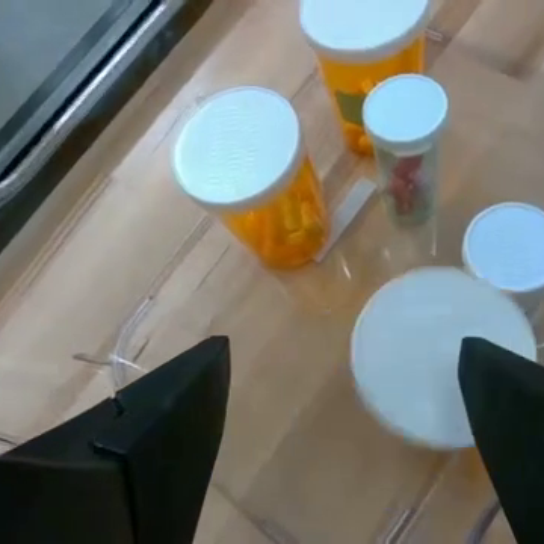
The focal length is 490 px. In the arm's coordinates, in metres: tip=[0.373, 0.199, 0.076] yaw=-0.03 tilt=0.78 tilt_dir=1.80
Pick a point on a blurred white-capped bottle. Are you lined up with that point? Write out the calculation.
Blurred white-capped bottle: at (442, 355)
Going straight down, the gripper lands at: (371, 383)
Gap right in the picture ≈ 0.020 m
Gap up in the picture ≈ 0.006 m
Picture right, in the arm's axes = (cos(yaw), sin(yaw)) = (cos(-0.03), sin(-0.03)) = (1.000, -0.030)
Picture up, in the arm's axes = (-sin(yaw), cos(yaw)) = (0.030, 1.000)
Move = gap right × picture right + gap up × picture up = 0.020 × (1.000, -0.030) + 0.006 × (0.030, 1.000) = (0.020, 0.005) m
New position = tip + move = (0.373, 0.199) + (0.020, 0.005) = (0.393, 0.204) m
Length of the move = √(0.020² + 0.005²) = 0.021 m
Lined up (within 0.02 m)? 0.021 ≥ 0.02, so no
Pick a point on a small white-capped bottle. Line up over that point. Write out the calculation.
Small white-capped bottle: at (517, 245)
Going straight down, the gripper lands at: (371, 383)
Gap right in the picture ≈ 0.043 m
Gap up in the picture ≈ 0.035 m
Picture right, in the arm's axes = (cos(yaw), sin(yaw)) = (cos(-0.03), sin(-0.03)) = (1.000, -0.030)
Picture up, in the arm's axes = (-sin(yaw), cos(yaw)) = (0.030, 1.000)
Move = gap right × picture right + gap up × picture up = 0.043 × (1.000, -0.030) + 0.035 × (0.030, 1.000) = (0.044, 0.034) m
New position = tip + move = (0.373, 0.199) + (0.044, 0.034) = (0.417, 0.233) m
Length of the move = √(0.044² + 0.034²) = 0.056 m
Already lined up (within 0.02 m)? 0.056 ≥ 0.02, so no
